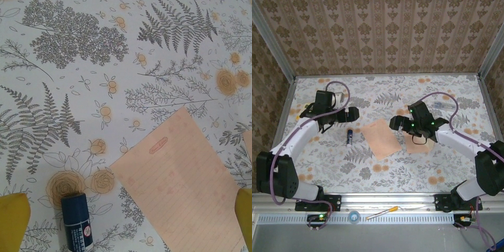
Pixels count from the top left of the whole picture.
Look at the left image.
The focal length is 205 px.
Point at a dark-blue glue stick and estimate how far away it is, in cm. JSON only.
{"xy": [76, 223], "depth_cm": 19.4}
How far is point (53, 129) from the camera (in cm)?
22.5
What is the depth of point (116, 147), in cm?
24.7
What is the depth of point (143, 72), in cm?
28.1
